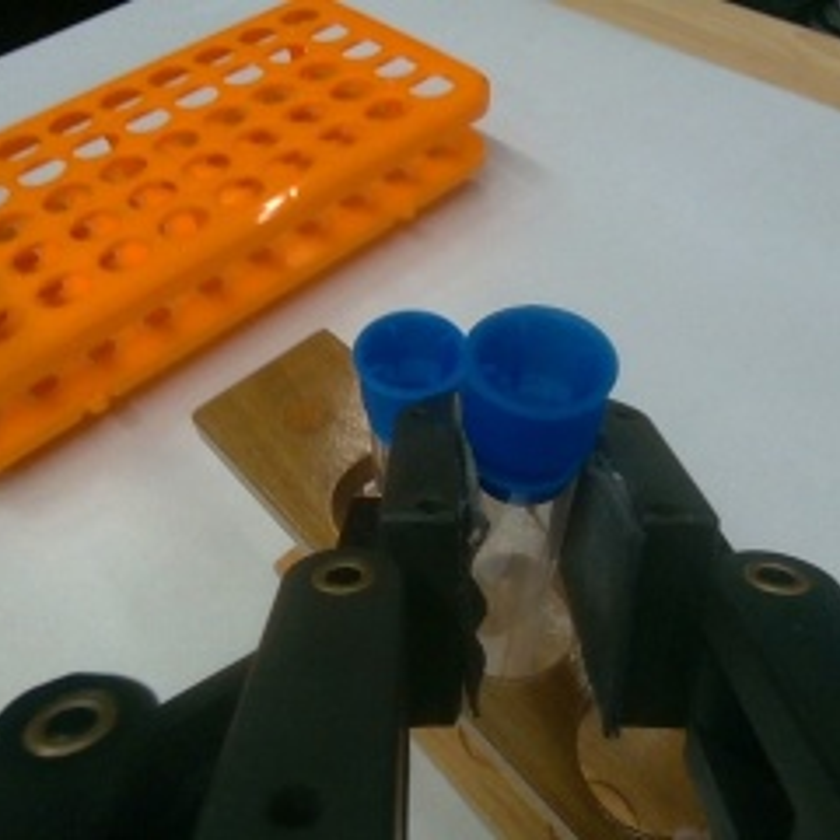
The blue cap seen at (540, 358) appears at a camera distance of 3 inches.
